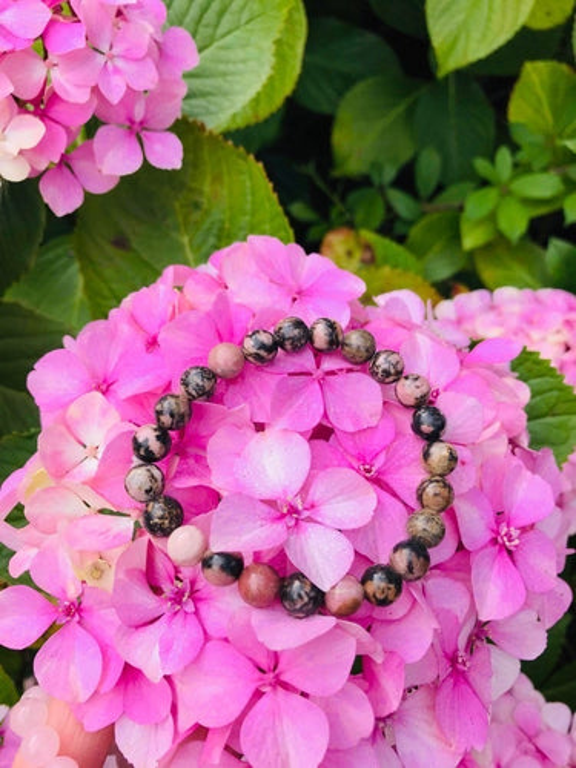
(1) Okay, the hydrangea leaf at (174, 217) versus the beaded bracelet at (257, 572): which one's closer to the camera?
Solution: the beaded bracelet
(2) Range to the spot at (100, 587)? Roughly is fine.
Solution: 33 centimetres
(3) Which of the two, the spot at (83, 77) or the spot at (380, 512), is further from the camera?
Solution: the spot at (83, 77)
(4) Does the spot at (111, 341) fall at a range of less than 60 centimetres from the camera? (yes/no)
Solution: yes
